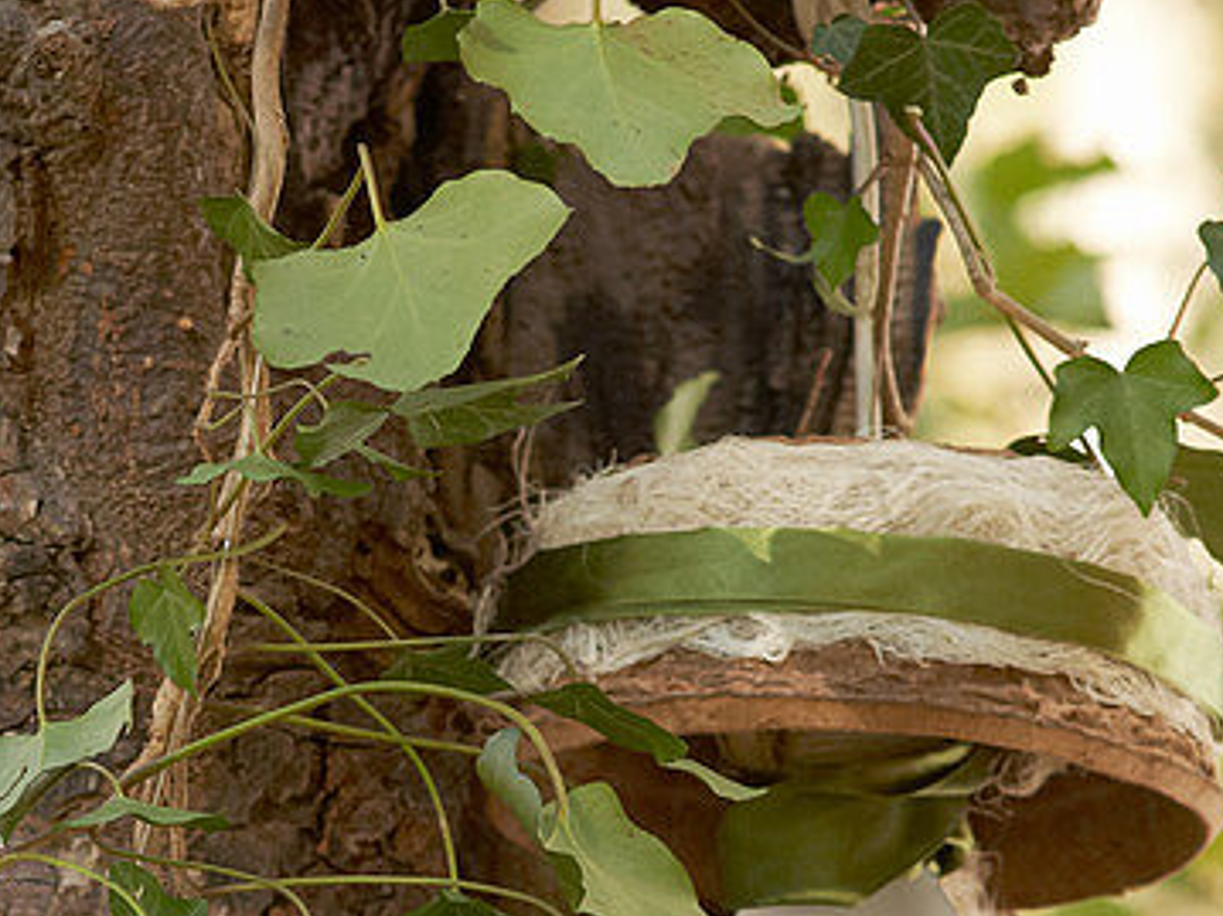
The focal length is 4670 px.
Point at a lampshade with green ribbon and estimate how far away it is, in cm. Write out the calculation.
Pixel: (890, 658)
Opposite edges: (499, 583), (1221, 727)
Size in the image = sqrt((1221 - 499)^2 + (727 - 583)^2) = 736 px
Physical size: about 17.3 cm
Depth = focal length * physical size / size in the image = 4670 * 17.3 / 736 = 109.8 cm
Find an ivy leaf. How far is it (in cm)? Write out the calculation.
Pixel: (625, 83)
Opposite edges: (458, 56), (795, 114)
Size in the image = sqrt((795 - 458)^2 + (114 - 56)^2) = 342 px
Physical size: about 7.5 cm
Depth = focal length * physical size / size in the image = 4670 * 7.5 / 342 = 102.4 cm
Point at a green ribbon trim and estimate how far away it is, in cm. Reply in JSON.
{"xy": [884, 590], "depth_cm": 108.0}
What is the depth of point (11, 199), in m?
1.140
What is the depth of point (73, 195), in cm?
113.7
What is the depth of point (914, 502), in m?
1.086
